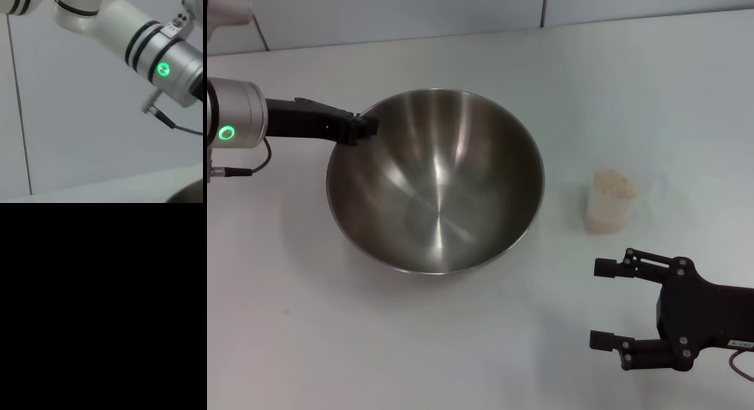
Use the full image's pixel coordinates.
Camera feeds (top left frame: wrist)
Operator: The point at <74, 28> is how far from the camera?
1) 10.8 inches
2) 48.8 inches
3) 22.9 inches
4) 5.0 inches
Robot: 3
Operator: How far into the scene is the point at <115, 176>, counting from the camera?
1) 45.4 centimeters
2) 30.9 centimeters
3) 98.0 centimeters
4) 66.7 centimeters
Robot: 3
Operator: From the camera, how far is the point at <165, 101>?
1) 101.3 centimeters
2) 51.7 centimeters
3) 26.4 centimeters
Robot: 1
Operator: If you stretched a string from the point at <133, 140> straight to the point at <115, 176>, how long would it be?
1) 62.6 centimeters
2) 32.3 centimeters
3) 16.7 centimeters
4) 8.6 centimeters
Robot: 4
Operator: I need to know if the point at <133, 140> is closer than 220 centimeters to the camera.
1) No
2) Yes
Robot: 2
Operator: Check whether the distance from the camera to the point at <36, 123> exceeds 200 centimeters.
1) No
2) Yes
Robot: 1
